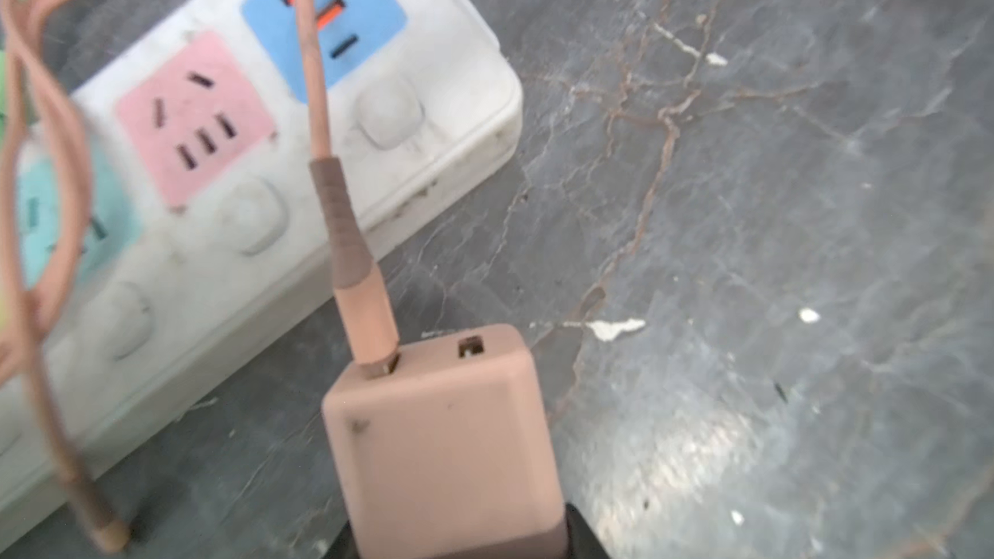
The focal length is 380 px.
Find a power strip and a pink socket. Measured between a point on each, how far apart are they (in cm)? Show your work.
Power strip: at (204, 275), depth ≈ 9.6 cm
Pink socket: at (193, 117), depth ≈ 10.0 cm
Gap in the image plane ≈ 3.9 cm
Depth gap = 10.0 - 9.6 = 0.4 cm
Straight-line distance = sqrt(gap in the image plane^2 + depth gap^2) = sqrt(3.9^2 + 0.4^2) = 3.9 cm
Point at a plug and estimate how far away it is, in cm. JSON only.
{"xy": [433, 535], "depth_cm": 6.9}
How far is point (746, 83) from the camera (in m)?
0.118
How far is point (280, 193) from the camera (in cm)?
9.6
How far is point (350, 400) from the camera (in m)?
0.067
